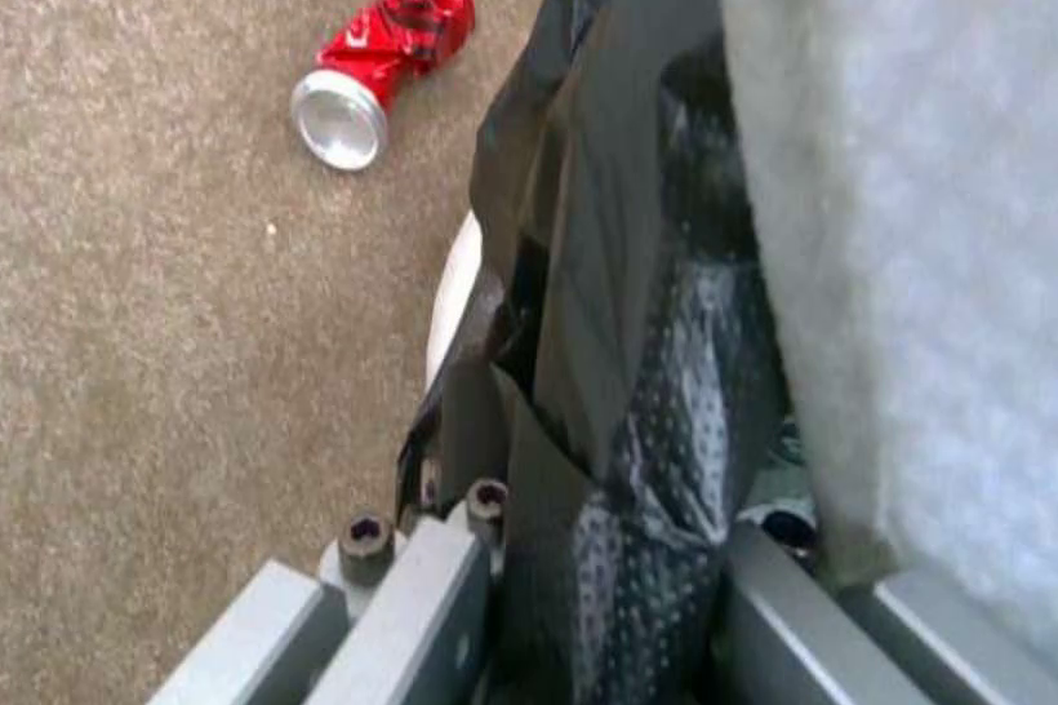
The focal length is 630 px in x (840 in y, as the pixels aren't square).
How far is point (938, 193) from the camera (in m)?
0.06
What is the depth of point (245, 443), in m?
0.32
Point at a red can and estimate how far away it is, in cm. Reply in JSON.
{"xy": [383, 45], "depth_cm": 35.5}
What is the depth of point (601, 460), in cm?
7.1
